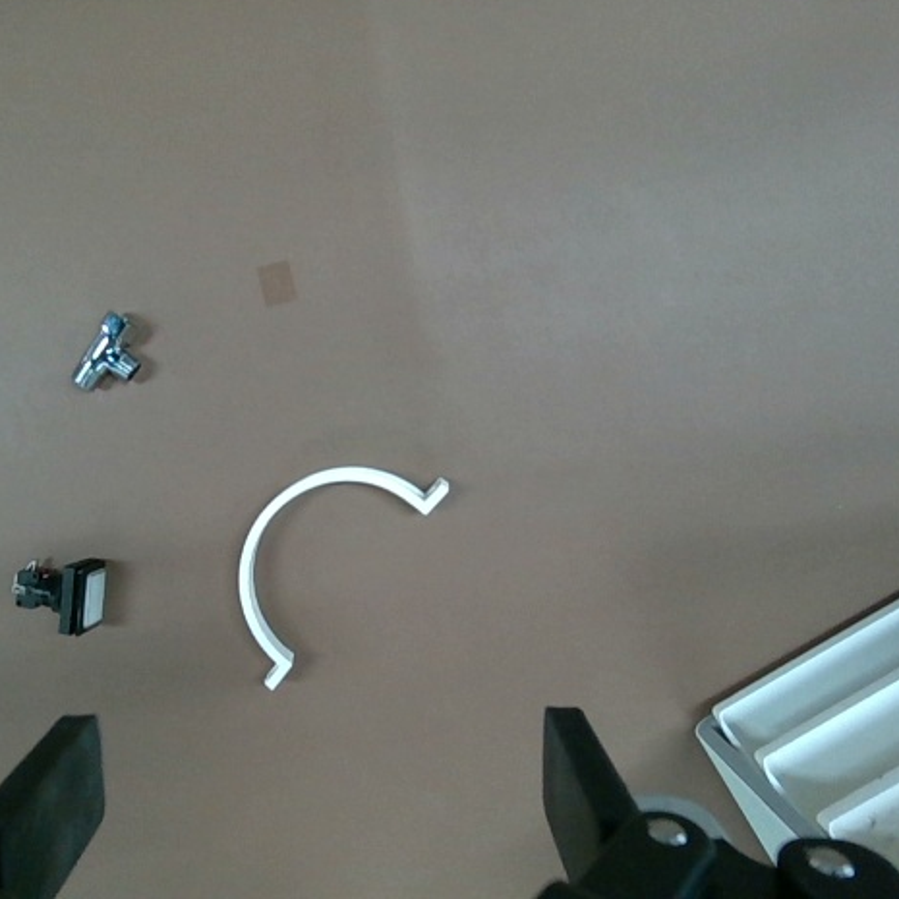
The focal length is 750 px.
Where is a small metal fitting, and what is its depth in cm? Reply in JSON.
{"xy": [107, 356], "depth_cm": 53.5}
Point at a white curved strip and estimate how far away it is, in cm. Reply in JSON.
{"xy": [426, 501], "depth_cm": 53.7}
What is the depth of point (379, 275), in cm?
54.7
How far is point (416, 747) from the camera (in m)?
0.566
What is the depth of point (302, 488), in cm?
54.3
